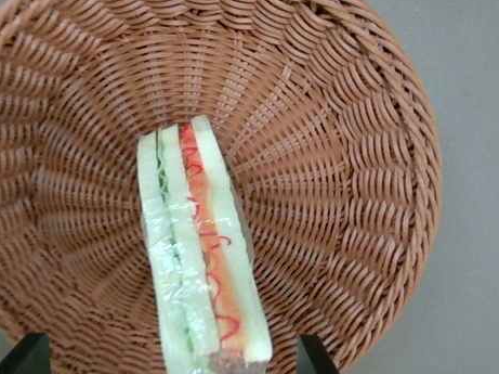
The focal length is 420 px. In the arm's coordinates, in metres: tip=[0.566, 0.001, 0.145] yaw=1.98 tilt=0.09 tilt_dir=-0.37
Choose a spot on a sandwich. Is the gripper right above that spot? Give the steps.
Sandwich: at (198, 265)
Where the gripper would land: (185, 301)
Offset right in the image ≈ 0.005 m
Offset up in the image ≈ 0.013 m
Image right, in the arm's axes = (cos(yaw), sin(yaw)) = (cos(1.98), sin(1.98)) = (-0.398, 0.917)
Image up, in the arm's axes = (-sin(yaw), cos(yaw)) = (-0.917, -0.398)
Move = offset right * image right + offset up * image up = 0.005 * (-0.398, 0.917) + 0.013 * (-0.917, -0.398) = (-0.014, -0.001) m
New position = tip + move = (0.566, 0.001) + (-0.014, -0.001) = (0.552, 0.000) m
Distance to move = sqrt((-0.014)^2 + (-0.001)^2) = 0.014 m
Lined up (within 0.02 m)? 0.014 < 0.02, so yes
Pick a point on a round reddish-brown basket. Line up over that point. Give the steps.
Round reddish-brown basket: at (53, 156)
Where the gripper would land: (185, 301)
Offset right in the image ≈ -0.099 m
Offset up in the image ≈ 0.057 m
Image right, in the arm's axes = (cos(yaw), sin(yaw)) = (cos(1.98), sin(1.98)) = (-0.398, 0.917)
Image up, in the arm's axes = (-sin(yaw), cos(yaw)) = (-0.917, -0.398)
Move = offset right * image right + offset up * image up = -0.099 * (-0.398, 0.917) + 0.057 * (-0.917, -0.398) = (-0.013, -0.113) m
New position = tip + move = (0.566, 0.001) + (-0.013, -0.113) = (0.553, -0.112) m
Distance to move = sqrt((-0.013)^2 + (-0.113)^2) = 0.114 m
Lined up already (within 0.02 m)? 0.114 >= 0.02, so no
